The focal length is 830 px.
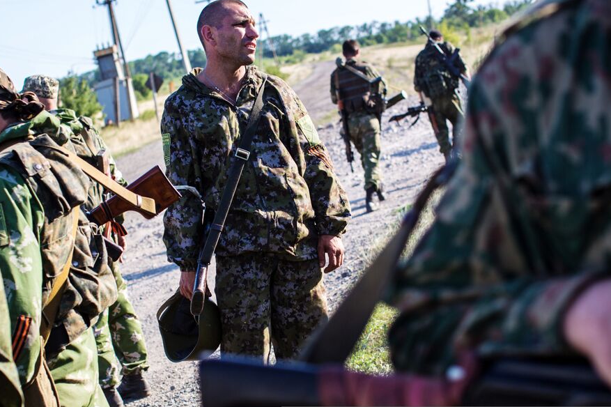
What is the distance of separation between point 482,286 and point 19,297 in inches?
78.6

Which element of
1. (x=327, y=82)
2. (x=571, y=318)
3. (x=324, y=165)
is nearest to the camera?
(x=571, y=318)

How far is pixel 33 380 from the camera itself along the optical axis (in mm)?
2942

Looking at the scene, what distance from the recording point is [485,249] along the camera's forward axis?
1.19 metres

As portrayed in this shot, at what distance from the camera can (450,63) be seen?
12661mm

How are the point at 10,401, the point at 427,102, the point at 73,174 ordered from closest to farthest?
the point at 10,401 → the point at 73,174 → the point at 427,102

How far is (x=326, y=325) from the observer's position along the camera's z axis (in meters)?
1.38

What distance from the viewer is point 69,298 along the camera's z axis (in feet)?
11.3

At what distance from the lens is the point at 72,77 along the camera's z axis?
40.9m

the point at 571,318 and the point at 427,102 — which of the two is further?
the point at 427,102

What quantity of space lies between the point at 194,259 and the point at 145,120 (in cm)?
3557

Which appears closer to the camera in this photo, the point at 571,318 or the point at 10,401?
the point at 571,318

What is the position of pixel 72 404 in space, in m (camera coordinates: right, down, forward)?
(-0.97, 0.84, 3.40)

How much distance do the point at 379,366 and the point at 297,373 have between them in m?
4.15

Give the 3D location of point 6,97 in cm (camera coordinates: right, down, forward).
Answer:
(-123, -44, 341)

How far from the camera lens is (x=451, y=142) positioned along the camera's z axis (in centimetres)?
1296

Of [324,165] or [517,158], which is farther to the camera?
[324,165]

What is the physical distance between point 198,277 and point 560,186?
3230 mm

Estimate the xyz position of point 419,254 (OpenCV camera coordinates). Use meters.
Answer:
(0.17, 0.08, 1.23)

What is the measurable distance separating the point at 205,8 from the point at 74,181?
1.47 meters

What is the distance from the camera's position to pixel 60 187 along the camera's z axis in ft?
10.6

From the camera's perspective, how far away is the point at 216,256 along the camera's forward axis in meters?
4.24

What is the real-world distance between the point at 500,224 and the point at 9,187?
2.22 metres
